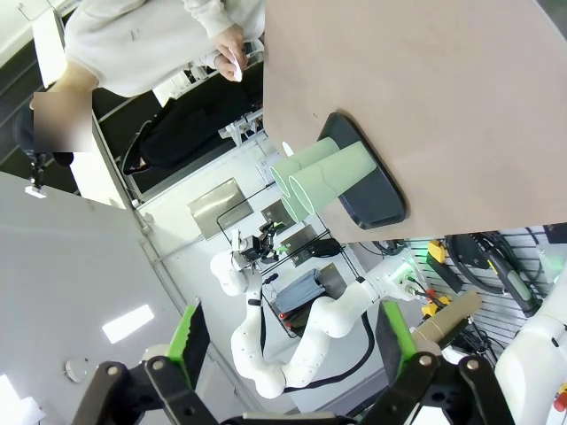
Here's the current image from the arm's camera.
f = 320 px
(1) Depth to the surface at <71, 289>, please. Measure in meters.
Solution: 2.03 m
(2) Can you tell me whether the surface at <159, 266> or the surface at <115, 251> is closer to the camera?
Solution: the surface at <115, 251>
(3) does the camera sit more than 8 m from the surface at <215, 308>
True or false?
Solution: false
(4) Tell me if the surface at <158, 212> is beyond 3 m from the camera. True or false?
Solution: true
(5) Estimate depth: the surface at <226, 139>. Measure in meters.
Solution: 4.76 m
(6) How far off is the surface at <115, 251> from the surface at <159, 266> (meters)?
Solution: 1.07 m
(7) I'd like the distance from the camera to the surface at <338, 259>. Measure in meters.
Solution: 4.41 m
